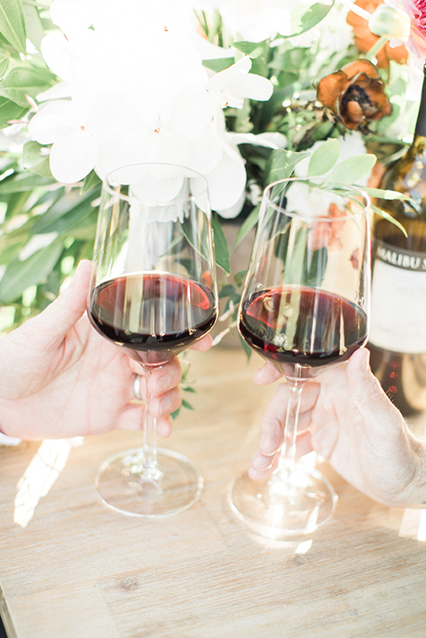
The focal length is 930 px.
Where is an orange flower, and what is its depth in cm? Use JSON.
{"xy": [355, 94], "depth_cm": 69.3}
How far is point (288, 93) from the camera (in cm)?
71.9
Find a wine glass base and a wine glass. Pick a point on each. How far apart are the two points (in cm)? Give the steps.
Wine glass base: at (283, 502), depth ≈ 67.2 cm
Wine glass: at (303, 330), depth ≈ 59.0 cm
Offset across the image ≈ 12.7 cm
Depth offset = 67.2 - 59.0 = 8.2 cm
Straight-line distance = √(offset across the image² + depth offset²) = √(12.7² + 8.2²) = 15.1 cm
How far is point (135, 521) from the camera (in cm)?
63.7
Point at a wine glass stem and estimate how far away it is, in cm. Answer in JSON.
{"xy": [149, 438], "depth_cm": 67.6}
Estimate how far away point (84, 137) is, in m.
0.622
